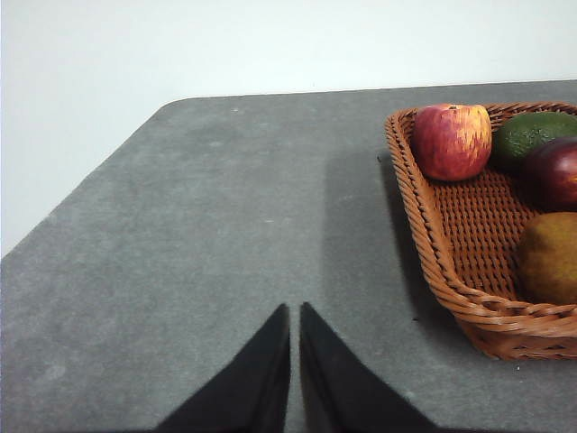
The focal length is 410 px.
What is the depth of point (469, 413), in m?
0.21
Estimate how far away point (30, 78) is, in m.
0.72
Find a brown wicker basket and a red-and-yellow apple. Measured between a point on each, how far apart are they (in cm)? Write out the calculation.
Brown wicker basket: pixel (467, 223), depth ≈ 33.7 cm
Red-and-yellow apple: pixel (452, 133), depth ≈ 35.3 cm
Gap in the image plane ≈ 7.8 cm
Depth gap = 35.3 - 33.7 = 1.6 cm
Straight-line distance = √(gap in the image plane² + depth gap²) = √(7.8² + 1.6²) = 8.0 cm
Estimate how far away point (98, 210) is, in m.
0.42
